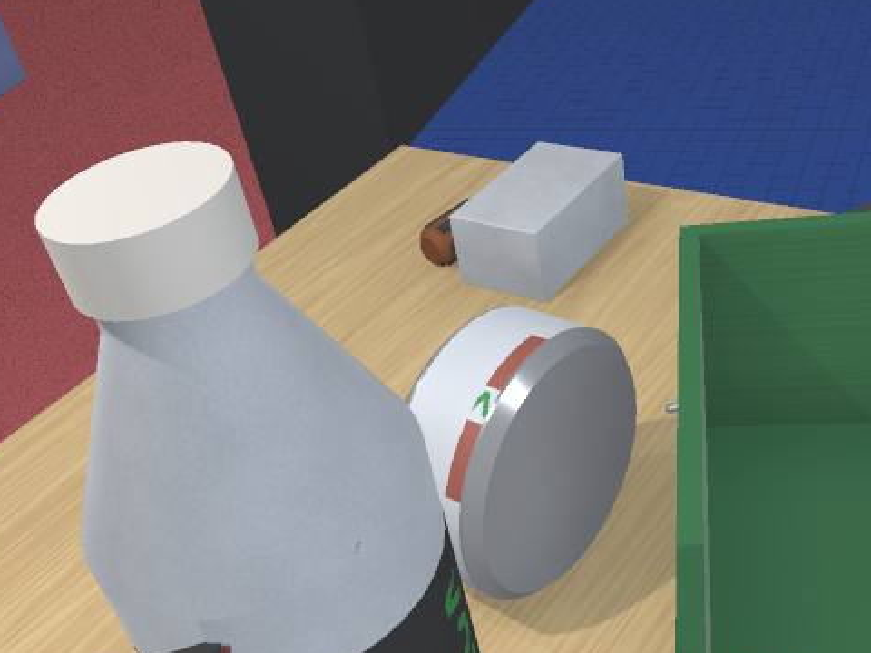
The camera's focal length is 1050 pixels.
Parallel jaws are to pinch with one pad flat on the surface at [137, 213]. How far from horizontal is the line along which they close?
about 90 degrees
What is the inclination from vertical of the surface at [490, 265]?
about 0 degrees
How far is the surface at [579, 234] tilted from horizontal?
about 90 degrees
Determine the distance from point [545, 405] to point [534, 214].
about 174 millimeters
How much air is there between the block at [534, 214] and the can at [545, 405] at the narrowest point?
about 100 millimeters
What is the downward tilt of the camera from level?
about 34 degrees
